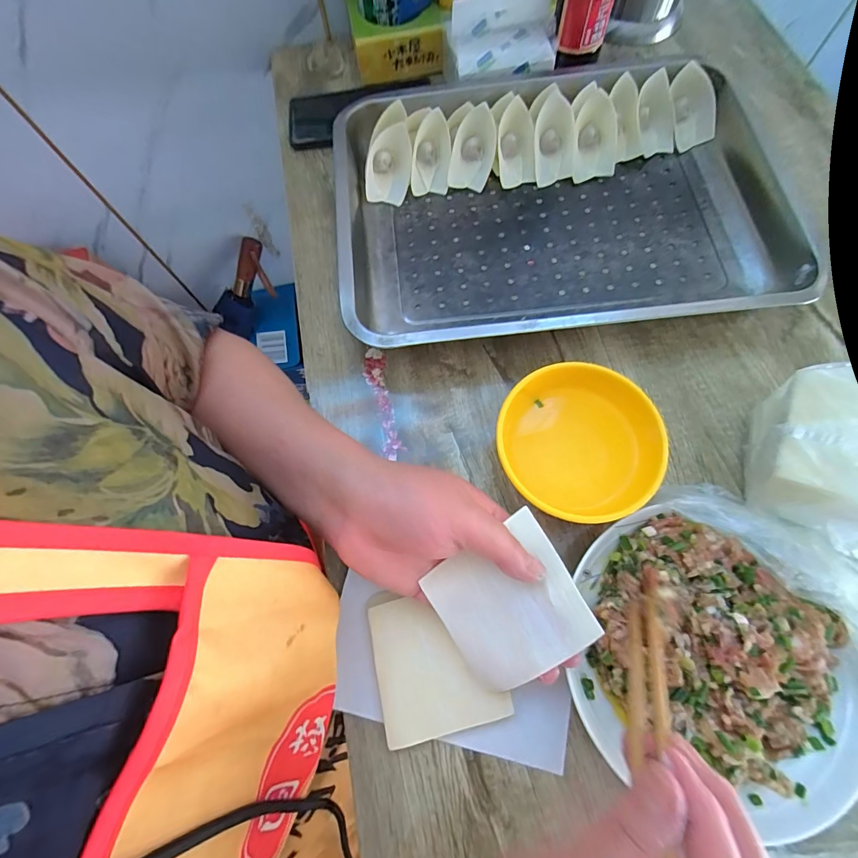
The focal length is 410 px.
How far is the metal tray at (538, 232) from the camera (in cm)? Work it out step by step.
Edge pixels: (338, 290), (811, 241)
True span ≈ 44.8 cm
Span in pixels = √((811 − 338)² + (290 − 241)²) = 476 px
Distance from the camera = focal length × true span / span in pixels = 410 × 44.8 / 476 = 38.6 cm
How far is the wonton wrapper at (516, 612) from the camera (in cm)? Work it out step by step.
Edge pixels: (458, 554), (536, 679)
True span ≈ 9.0 cm
Span in pixels = √((536 − 458)² + (679 − 554)²) = 147 px
Distance from the camera = focal length × true span / span in pixels = 410 × 9.0 / 147 = 25.1 cm
